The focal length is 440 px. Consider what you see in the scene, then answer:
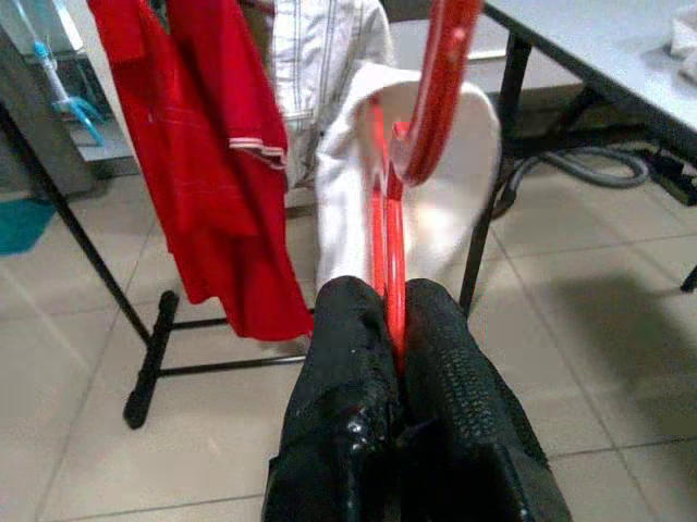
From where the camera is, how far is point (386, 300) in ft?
0.279

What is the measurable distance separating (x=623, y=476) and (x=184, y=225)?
833 mm

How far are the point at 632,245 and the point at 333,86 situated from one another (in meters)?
0.933

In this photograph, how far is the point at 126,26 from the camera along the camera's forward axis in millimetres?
487

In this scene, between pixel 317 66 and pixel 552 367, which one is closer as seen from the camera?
pixel 317 66

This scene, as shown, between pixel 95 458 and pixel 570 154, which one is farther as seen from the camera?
pixel 570 154

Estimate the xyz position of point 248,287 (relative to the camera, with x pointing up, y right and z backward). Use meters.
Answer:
(-0.059, -0.166, -0.761)

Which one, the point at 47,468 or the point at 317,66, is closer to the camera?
the point at 317,66

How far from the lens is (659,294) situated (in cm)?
98.8

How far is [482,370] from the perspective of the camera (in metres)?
0.065

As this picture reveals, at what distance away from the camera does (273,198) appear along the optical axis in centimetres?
63.5

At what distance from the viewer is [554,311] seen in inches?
39.29

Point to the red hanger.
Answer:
(382, 234)

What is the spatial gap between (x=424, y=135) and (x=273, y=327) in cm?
78.6

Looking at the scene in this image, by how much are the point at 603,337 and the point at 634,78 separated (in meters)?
0.759

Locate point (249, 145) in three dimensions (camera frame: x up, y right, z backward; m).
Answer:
(0.126, -0.110, -0.511)

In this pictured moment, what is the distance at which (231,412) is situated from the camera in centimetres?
92.0

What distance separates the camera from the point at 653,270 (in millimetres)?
1037
